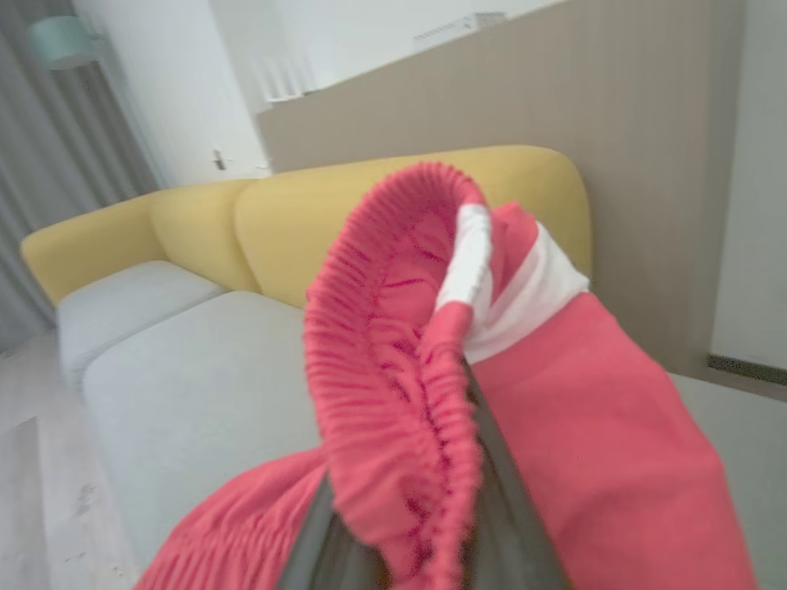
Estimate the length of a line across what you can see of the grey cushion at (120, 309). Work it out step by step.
Actual size ~ 58.6 cm
Edges: (60, 350), (183, 269)
Size in pixels = sqrt((183 - 60)**2 + (350 - 269)**2) = 147 px
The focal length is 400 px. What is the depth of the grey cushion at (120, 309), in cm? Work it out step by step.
Distance from the camera = focal length * actual size / size in pixels = 400 * 58.6 / 147 = 159.5 cm
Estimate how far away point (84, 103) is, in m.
2.621
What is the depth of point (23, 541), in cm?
106.0
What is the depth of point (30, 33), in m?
2.056
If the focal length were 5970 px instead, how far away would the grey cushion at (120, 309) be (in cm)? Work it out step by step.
Distance from the camera = focal length * actual size / size in pixels = 5970 * 58.6 / 147 = 2379.9 cm
